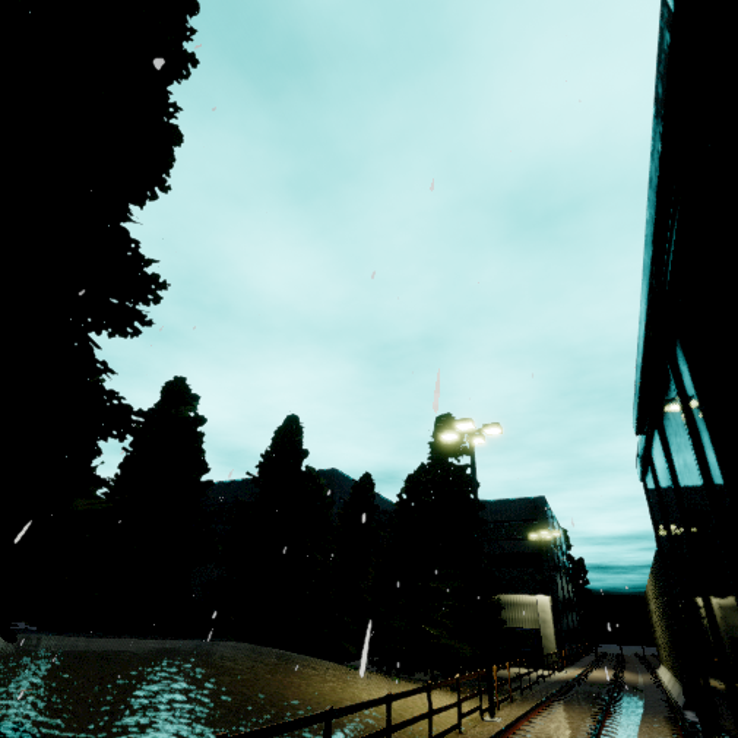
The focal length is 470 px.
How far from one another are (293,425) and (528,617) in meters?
25.0

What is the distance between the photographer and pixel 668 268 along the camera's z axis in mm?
3083

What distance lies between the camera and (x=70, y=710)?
27.3 ft

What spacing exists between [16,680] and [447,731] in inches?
414

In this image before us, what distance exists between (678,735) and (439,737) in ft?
24.2

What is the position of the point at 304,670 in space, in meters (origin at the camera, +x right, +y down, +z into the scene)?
(-2.55, 11.86, 17.59)

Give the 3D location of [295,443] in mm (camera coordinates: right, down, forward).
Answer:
(-4973, 5108, 31028)

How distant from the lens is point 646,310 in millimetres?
3444

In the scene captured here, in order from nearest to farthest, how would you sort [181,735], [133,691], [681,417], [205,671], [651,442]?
[681,417] → [651,442] → [181,735] → [133,691] → [205,671]

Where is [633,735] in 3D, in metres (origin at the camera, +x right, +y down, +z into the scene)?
(7.74, 10.81, 13.38)

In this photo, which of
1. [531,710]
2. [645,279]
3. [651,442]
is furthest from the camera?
[531,710]

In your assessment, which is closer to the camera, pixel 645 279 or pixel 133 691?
pixel 645 279

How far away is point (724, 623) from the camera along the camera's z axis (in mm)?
3568

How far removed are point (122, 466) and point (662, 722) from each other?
2799 centimetres

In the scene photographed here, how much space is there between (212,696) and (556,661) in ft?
101

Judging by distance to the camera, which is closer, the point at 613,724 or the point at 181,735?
the point at 181,735

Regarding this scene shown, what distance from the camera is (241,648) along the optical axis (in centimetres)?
2011

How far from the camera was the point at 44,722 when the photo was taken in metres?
7.53

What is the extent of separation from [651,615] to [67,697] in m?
18.7

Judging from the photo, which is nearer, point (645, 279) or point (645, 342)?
point (645, 279)

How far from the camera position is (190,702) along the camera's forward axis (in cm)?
1025

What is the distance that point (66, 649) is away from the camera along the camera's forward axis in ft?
45.6

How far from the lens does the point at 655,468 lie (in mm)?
5720
